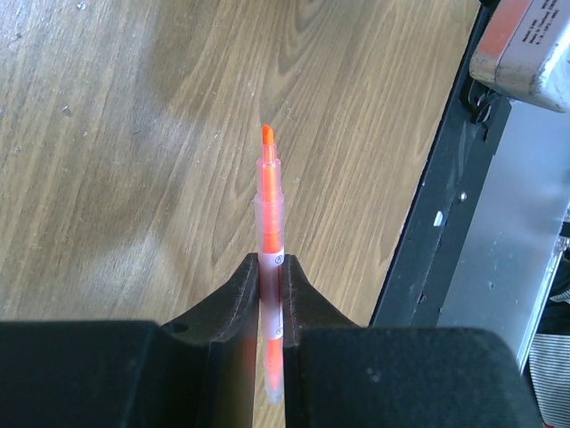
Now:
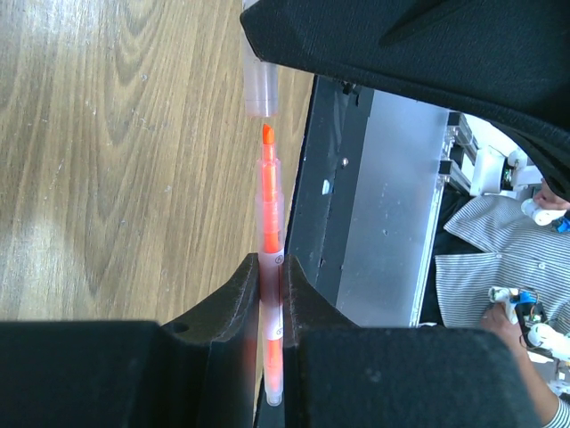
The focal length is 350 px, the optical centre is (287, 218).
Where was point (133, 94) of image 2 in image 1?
[286, 84]
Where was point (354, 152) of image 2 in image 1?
[474, 189]
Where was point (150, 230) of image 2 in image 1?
hidden
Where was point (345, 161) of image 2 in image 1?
[463, 196]
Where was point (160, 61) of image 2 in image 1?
[314, 60]
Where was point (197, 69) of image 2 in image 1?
[343, 73]
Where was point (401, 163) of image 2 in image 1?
[519, 213]
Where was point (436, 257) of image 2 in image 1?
[542, 333]
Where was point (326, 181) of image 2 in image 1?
[440, 212]
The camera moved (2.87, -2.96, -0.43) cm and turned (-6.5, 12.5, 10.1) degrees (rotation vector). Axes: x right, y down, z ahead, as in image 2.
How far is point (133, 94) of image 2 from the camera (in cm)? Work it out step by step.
In image 1: (286, 84)
Lens distortion: small
With the camera's turn undone = (286, 84) rotated by (6.5, -12.5, -10.1) degrees = (177, 40)
Disparity in y = 40 - 94 = -54 px
Pixels from centre = 40 - 218 = -178 px
Depth = (focal length * move down - pixels from centre * move ahead) / disparity = (350 * (-2.96) - (-178) * (-0.43)) / (-54) = (-1036 - 76.54) / (-54) = -1112.54 / (-54) = 20.6 cm
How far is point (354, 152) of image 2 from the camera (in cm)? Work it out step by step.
In image 1: (474, 189)
Lens distortion: small
With the camera's turn undone = (474, 189) rotated by (6.5, -12.5, -10.1) degrees = (377, 129)
Disparity in x = 377 - 354 = 23 px
Pixels from centre = 377 - 287 = 90 px
Depth = (focal length * move right - pixels from centre * move ahead) / disparity = (350 * 2.87 - 90 * (-0.43)) / 23 = (1004.5 - (-38.7)) / 23 = 1043.2 / 23 = 45.4 cm
